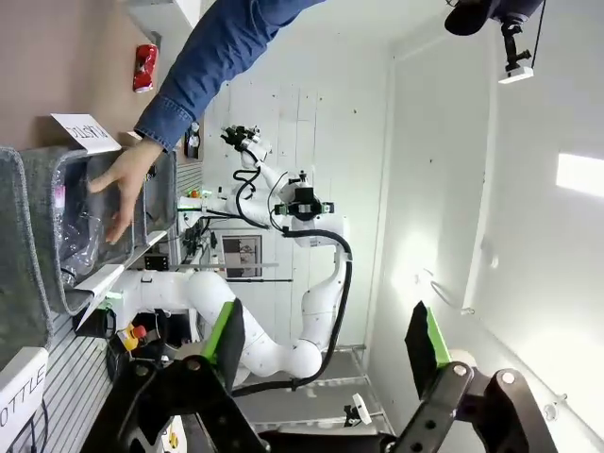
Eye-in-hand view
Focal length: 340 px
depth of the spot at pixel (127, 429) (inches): 2.8
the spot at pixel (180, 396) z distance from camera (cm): 8.9
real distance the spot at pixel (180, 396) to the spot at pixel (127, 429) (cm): 2.1
